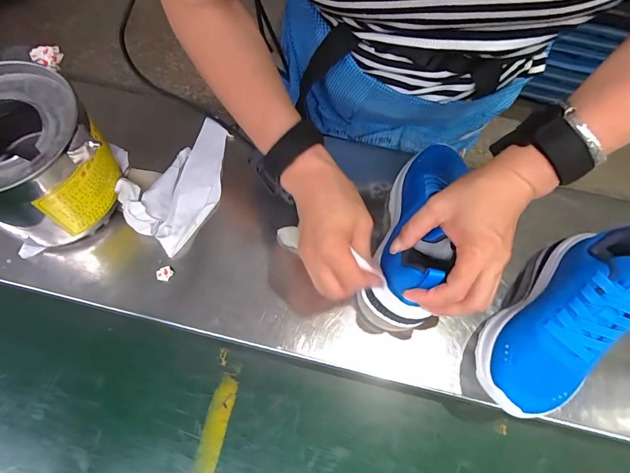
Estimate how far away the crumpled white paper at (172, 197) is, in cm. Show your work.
Opposite edges: (224, 128), (135, 231)
Real size ~ 15.4 cm
Size in the image = sqrt((224 - 135)**2 + (231 - 128)**2) = 136 px
Focal length ~ 360 px
Distance = focal length * real size / size in the image = 360 * 15.4 / 136 = 40.8 cm
